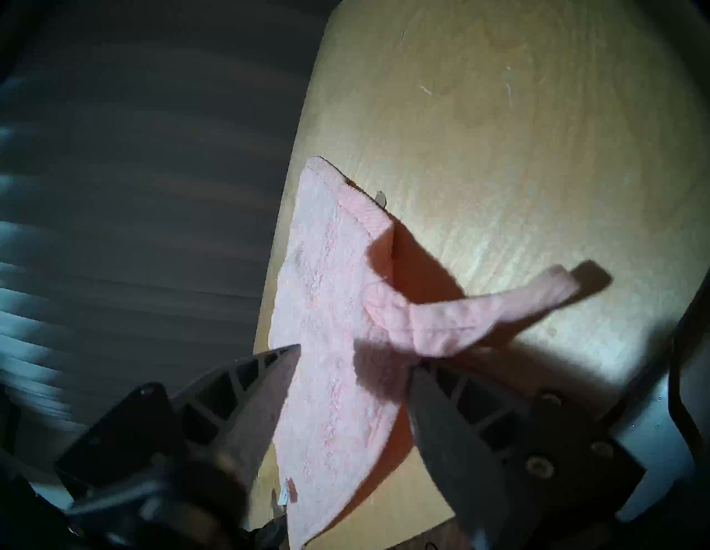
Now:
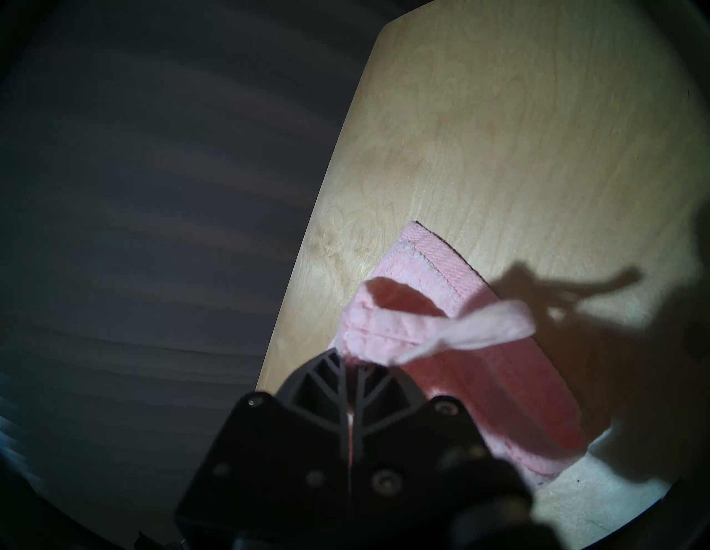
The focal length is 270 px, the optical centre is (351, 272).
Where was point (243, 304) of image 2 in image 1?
[262, 253]
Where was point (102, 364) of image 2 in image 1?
[146, 306]
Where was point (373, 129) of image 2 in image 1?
[312, 99]
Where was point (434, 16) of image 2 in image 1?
[344, 7]
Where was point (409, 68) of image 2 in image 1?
[328, 51]
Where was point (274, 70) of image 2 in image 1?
[273, 46]
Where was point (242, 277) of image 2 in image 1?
[259, 229]
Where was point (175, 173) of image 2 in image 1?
[197, 142]
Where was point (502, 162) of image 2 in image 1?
[337, 119]
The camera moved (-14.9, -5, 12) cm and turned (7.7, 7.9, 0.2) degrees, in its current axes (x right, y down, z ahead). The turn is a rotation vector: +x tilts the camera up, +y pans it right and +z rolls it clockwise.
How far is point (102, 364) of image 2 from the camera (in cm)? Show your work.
In image 1: (146, 306)
Lens distortion: too large to triangulate
Depth by eye ≈ 91.9 cm
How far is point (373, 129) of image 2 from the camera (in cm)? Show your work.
In image 1: (312, 99)
Lens distortion: too large to triangulate
Depth by eye ≈ 31.4 cm
